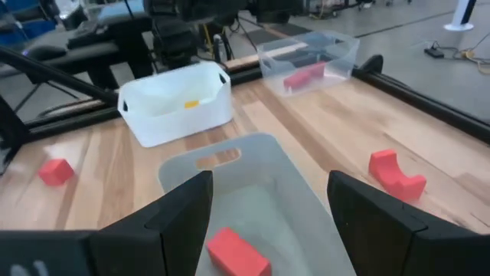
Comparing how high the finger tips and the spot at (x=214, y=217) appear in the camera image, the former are higher.
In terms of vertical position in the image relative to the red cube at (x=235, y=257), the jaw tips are further up.
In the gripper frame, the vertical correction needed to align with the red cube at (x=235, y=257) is 127 millimeters down.
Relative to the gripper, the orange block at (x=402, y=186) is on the right.
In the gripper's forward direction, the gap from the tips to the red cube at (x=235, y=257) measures 80 millimeters.
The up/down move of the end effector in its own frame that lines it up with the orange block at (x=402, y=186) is 92 millimeters down.
